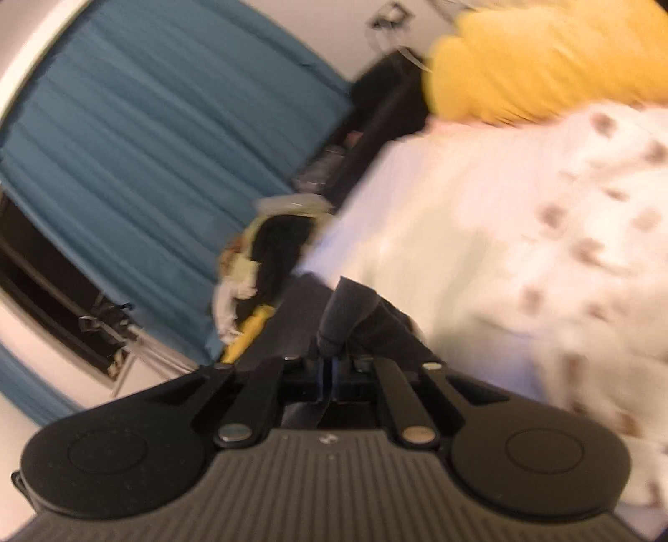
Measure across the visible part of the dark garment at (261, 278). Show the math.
Real size: about 50.4 cm
Edges: (241, 321), (292, 215)
Apparent size = sqrt((292 - 241)^2 + (321 - 215)^2) = 118 px
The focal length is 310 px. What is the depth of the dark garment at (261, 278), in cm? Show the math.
Distance from the camera = focal length * real size / apparent size = 310 * 50.4 / 118 = 132.4 cm
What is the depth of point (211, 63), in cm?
135.3
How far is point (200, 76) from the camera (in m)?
1.355
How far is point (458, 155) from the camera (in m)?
0.441
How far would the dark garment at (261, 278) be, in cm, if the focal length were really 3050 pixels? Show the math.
Distance from the camera = focal length * real size / apparent size = 3050 * 50.4 / 118 = 1302.7 cm
